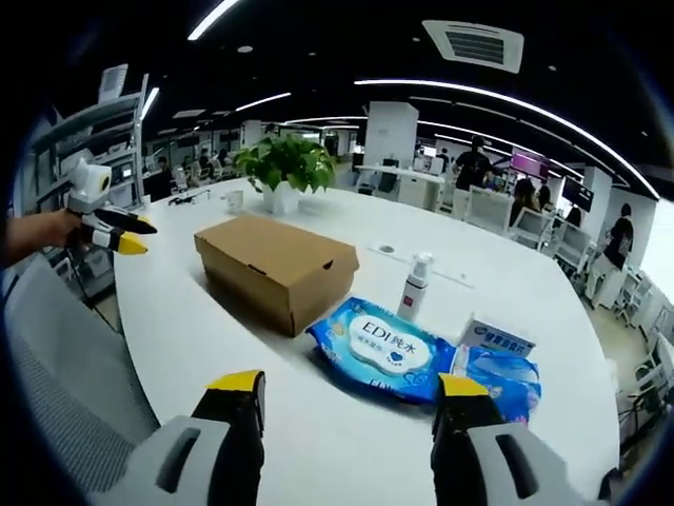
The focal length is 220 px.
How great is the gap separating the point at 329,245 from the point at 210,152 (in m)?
6.63

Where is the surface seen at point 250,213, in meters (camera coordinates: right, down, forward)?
(-0.374, -0.221, 0.784)

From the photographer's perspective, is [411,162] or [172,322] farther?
[411,162]

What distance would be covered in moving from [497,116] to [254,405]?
631.6 cm

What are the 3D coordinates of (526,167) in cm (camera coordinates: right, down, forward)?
(251.3, -145.6, 212.1)

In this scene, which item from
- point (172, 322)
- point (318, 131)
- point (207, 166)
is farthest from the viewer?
point (318, 131)

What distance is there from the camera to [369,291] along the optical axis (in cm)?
41.6

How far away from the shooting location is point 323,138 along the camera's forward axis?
17.595 ft

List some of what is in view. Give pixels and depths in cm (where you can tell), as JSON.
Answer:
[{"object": "small carton", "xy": [495, 335], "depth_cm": 25.5}, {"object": "small white bottle", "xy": [416, 287], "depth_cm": 29.8}, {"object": "grey mesh chair", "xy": [63, 391]}, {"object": "blue wipes pack", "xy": [390, 348], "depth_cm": 25.7}]

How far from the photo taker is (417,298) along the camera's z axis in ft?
0.99

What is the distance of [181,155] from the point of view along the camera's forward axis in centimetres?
421.2

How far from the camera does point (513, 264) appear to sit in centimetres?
60.1

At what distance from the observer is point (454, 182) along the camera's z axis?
8.286ft

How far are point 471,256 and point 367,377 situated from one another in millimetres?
547

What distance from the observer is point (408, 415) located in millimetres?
209

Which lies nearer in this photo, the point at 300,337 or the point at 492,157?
the point at 300,337

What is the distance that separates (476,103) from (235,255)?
5.63 meters

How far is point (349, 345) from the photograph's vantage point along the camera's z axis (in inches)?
10.15
